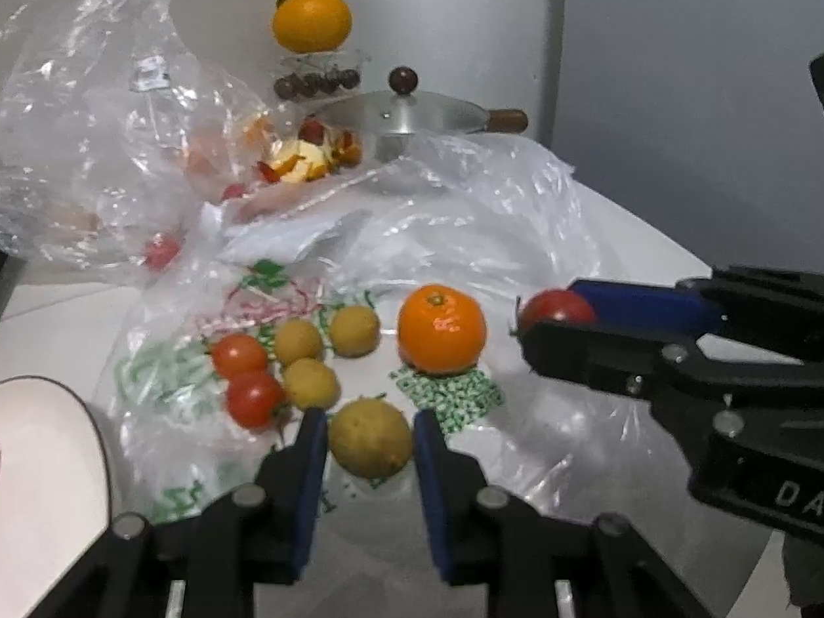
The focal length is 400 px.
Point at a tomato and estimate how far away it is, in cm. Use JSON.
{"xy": [254, 396], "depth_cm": 17.0}
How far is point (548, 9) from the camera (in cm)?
59.3
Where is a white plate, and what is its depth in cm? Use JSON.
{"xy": [46, 509], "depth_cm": 13.4}
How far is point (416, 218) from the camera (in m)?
0.221
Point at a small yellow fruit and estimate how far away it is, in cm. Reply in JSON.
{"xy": [298, 340], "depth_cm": 19.7}
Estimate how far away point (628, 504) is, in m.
0.140
